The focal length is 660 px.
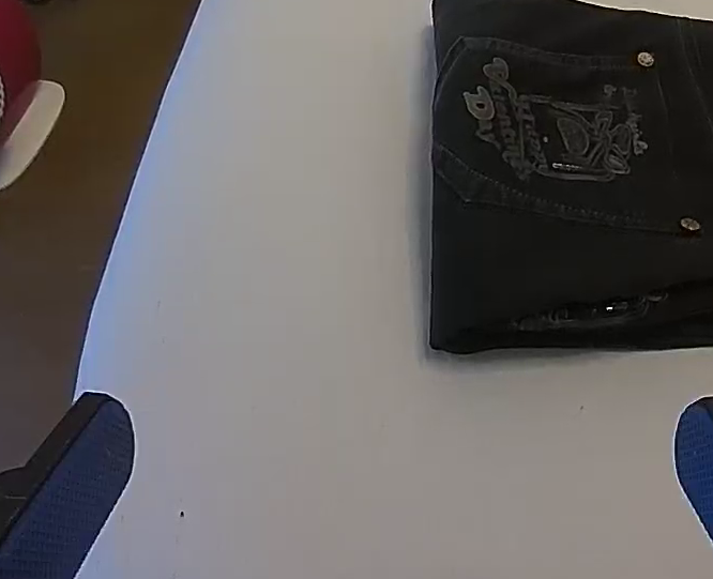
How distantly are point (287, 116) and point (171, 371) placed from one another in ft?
0.502

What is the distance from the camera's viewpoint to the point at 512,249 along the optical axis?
23.7cm

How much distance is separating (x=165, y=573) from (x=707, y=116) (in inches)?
10.81

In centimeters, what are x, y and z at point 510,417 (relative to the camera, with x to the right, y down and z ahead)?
(5.5, 4.8, 23.7)

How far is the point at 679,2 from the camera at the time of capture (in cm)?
40.2

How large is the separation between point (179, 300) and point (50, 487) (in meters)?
0.191

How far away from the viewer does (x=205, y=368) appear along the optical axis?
25.6 centimetres

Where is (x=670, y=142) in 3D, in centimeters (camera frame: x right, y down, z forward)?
(12.6, -5.8, 24.3)

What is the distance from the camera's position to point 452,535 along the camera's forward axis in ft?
0.699

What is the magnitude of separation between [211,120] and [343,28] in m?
0.109

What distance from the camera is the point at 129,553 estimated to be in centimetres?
21.3

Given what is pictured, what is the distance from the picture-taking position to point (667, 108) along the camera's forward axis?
250mm

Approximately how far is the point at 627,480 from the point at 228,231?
0.196 meters

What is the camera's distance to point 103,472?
0.339 ft

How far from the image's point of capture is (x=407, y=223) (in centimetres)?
29.3

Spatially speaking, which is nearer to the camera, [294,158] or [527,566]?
[527,566]

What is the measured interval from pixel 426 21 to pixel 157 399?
0.277 metres

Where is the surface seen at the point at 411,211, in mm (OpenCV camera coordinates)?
(25, -35, 297)

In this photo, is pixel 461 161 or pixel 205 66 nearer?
pixel 461 161

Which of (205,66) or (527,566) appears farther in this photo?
(205,66)

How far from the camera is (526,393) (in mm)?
242
